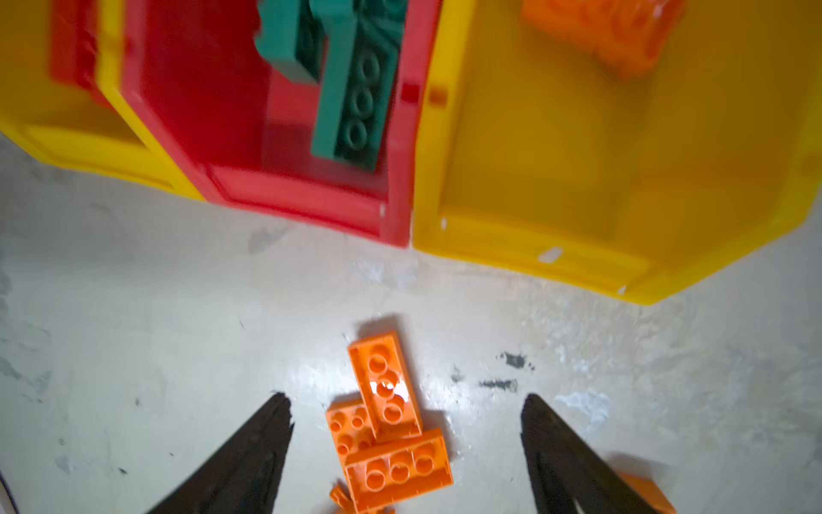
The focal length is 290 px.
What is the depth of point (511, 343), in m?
0.181
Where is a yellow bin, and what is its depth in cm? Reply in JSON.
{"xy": [597, 183], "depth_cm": 16.1}
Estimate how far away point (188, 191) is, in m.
0.162
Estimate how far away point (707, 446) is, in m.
0.173
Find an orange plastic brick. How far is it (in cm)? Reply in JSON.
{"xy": [375, 354], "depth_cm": 18.2}
